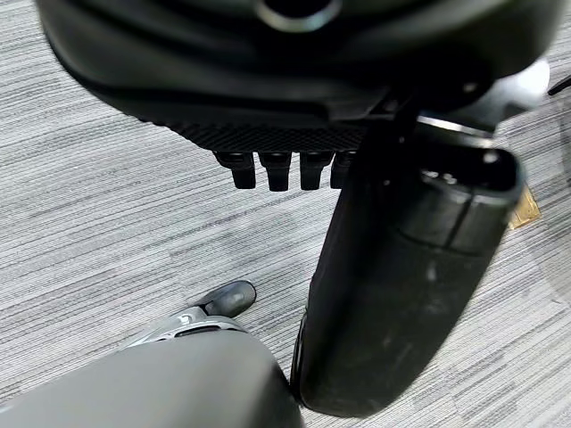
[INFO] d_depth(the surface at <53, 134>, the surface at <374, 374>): 51 centimetres
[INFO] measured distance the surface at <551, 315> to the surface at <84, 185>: 119 centimetres
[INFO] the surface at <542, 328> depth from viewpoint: 72 centimetres
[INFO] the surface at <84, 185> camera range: 57 centimetres
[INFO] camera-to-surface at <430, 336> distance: 6 centimetres
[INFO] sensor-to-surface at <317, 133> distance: 7 centimetres
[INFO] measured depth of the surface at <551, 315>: 73 centimetres
